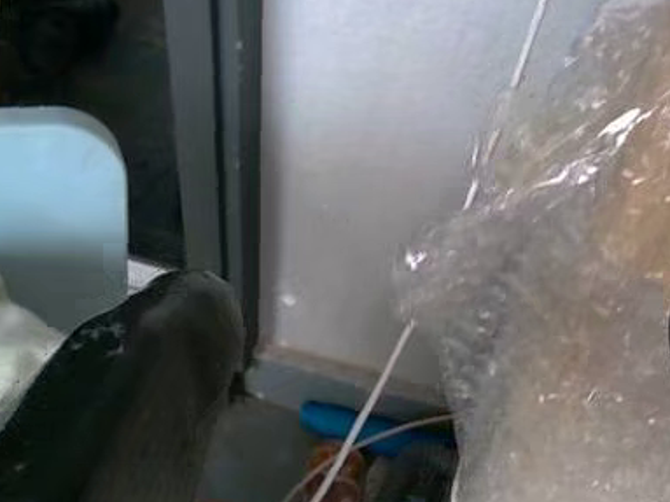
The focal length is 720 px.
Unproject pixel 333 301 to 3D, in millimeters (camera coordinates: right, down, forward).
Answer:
(0, 66, 920)

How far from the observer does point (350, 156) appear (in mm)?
806

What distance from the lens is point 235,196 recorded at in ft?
2.728

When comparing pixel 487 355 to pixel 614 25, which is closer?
pixel 614 25

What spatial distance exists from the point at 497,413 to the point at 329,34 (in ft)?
1.970

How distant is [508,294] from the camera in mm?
170

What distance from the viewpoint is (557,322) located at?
0.535ft

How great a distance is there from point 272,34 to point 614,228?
66.1 cm

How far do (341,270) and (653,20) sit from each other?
755 millimetres

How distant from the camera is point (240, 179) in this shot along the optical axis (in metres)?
0.818

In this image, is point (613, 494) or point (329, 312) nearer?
point (613, 494)

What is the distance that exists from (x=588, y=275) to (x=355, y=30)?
0.618 m

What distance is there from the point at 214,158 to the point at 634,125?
0.697 metres

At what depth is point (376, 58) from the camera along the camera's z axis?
0.733 meters

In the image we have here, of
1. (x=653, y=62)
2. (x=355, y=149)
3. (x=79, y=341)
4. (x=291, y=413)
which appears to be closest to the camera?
(x=79, y=341)

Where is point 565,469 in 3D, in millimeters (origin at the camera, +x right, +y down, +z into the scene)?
(61, 58, 180)

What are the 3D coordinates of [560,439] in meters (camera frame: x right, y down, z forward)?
(0.059, 0.049, 0.178)

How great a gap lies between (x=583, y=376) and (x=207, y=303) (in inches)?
4.15

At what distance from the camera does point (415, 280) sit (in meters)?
0.183

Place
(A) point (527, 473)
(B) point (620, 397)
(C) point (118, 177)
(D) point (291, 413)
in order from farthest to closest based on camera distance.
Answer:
(D) point (291, 413) → (C) point (118, 177) → (A) point (527, 473) → (B) point (620, 397)

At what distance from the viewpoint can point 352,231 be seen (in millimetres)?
857

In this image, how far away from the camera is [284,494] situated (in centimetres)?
91.6

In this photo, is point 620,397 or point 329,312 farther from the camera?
point 329,312
